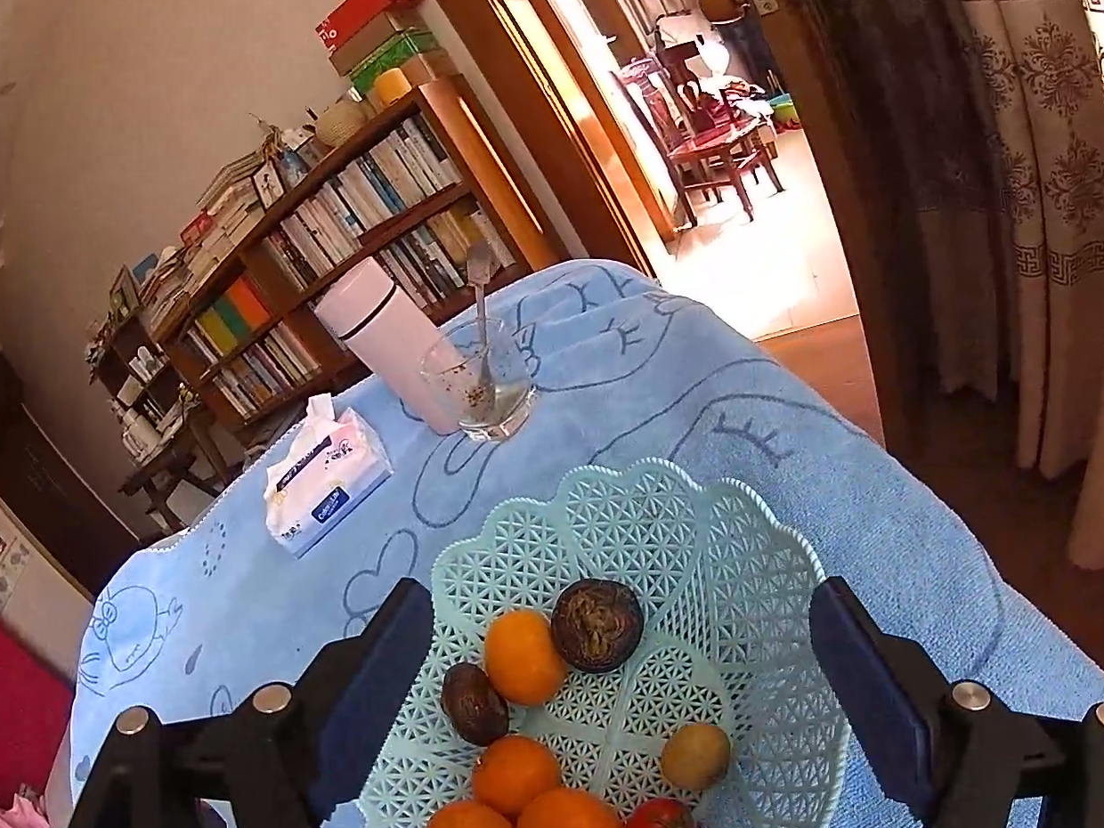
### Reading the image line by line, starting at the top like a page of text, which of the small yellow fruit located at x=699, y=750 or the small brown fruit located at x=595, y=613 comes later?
the small yellow fruit

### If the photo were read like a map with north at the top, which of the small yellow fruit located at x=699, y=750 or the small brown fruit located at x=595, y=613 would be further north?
the small brown fruit

